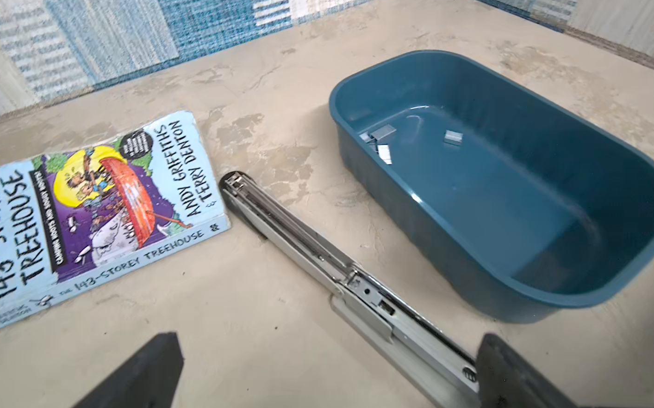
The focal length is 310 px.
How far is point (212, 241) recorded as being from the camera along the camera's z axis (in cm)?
27.4

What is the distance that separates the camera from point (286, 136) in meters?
0.350

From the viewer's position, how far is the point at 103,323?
23.7cm

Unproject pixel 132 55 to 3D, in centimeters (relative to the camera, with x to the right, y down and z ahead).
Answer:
(-29.7, -21.3, 45.5)

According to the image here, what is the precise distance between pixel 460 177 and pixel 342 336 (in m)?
0.178

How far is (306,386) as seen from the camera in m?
0.209

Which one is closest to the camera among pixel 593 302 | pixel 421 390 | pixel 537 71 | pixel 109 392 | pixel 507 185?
pixel 109 392

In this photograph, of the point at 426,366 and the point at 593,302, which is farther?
the point at 426,366

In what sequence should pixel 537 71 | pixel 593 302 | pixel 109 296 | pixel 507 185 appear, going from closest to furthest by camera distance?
pixel 593 302 → pixel 109 296 → pixel 507 185 → pixel 537 71

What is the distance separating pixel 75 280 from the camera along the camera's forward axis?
0.783ft

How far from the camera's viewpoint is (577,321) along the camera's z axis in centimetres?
22.6

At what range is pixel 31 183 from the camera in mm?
275

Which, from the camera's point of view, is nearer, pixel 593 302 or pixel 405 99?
pixel 593 302

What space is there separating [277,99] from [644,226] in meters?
0.359

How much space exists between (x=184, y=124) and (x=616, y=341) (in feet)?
1.270

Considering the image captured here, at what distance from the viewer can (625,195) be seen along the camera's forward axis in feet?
0.760

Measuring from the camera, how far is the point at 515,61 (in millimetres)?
424

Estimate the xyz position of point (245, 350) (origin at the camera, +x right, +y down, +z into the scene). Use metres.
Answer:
(-0.056, 0.092, 0.222)

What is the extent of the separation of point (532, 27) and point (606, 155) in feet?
1.169

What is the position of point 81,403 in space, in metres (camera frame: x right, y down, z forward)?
(-0.053, 0.040, 0.071)

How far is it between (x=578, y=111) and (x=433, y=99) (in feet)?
0.561

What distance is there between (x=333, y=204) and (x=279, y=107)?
0.159 metres

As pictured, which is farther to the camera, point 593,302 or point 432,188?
point 432,188
